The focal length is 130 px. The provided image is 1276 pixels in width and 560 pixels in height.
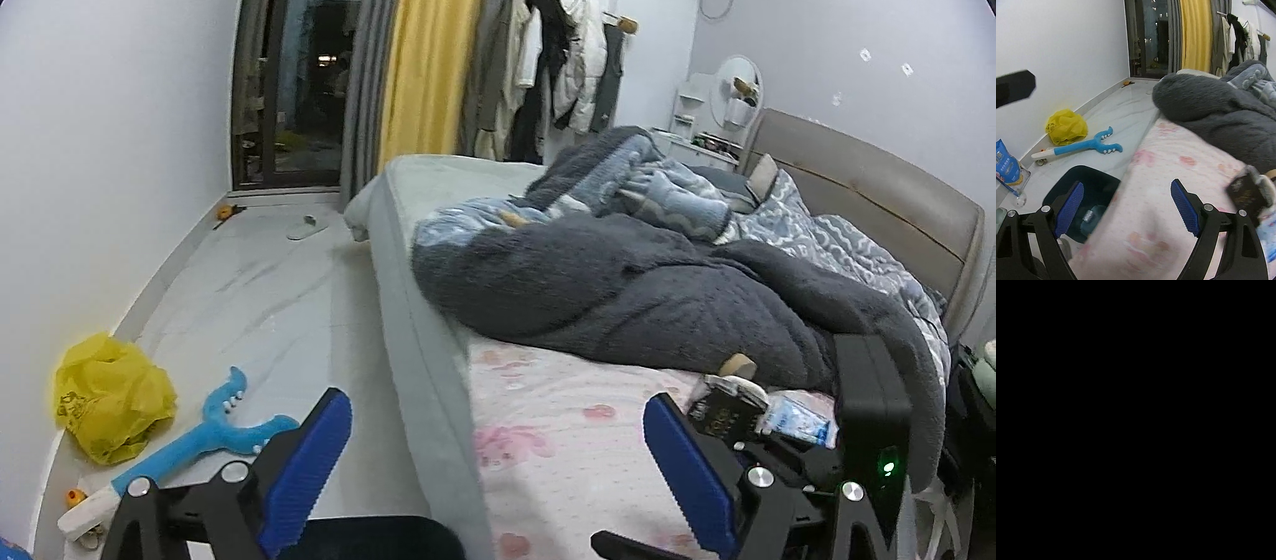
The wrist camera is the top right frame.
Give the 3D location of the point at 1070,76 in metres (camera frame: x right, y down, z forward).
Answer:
(-0.583, -0.592, 1.007)

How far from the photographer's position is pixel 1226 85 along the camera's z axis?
0.223m

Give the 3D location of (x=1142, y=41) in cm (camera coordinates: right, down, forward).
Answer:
(13.9, -166.1, 178.7)

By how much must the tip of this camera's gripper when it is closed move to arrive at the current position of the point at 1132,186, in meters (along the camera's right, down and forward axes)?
(0.004, 0.027, 0.060)

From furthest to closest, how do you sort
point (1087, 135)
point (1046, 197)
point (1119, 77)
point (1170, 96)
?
point (1119, 77) → point (1087, 135) → point (1046, 197) → point (1170, 96)

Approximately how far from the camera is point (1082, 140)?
979 millimetres

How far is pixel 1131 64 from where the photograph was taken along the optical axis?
211.2cm

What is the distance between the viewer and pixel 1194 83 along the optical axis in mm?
239

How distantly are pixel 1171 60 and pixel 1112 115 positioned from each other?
1192mm

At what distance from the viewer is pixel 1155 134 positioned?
285 millimetres

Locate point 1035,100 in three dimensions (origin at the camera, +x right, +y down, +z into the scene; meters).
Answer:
(-0.731, -0.305, 0.737)

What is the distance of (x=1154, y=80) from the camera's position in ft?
6.840

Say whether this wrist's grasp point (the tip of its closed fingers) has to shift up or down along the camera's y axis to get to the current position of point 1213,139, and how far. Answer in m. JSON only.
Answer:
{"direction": "up", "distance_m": 0.044}

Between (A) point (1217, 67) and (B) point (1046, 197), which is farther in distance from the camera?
(A) point (1217, 67)

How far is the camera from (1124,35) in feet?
5.449

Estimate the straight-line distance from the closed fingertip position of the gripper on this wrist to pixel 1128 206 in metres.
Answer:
0.056

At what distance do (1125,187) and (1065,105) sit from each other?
3.673 ft

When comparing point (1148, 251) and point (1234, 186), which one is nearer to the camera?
point (1148, 251)

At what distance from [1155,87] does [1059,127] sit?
0.808m

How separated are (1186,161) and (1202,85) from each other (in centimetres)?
15.9

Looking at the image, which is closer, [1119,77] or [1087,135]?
[1087,135]

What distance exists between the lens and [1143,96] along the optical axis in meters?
1.621

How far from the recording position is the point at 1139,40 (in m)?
1.793

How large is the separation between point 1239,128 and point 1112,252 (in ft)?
0.940

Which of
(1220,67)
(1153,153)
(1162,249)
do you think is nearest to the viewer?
(1162,249)

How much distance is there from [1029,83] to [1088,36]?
58.74 inches

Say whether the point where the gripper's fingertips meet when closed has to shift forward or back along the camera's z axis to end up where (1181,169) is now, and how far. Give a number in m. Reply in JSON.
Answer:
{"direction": "forward", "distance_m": 0.067}
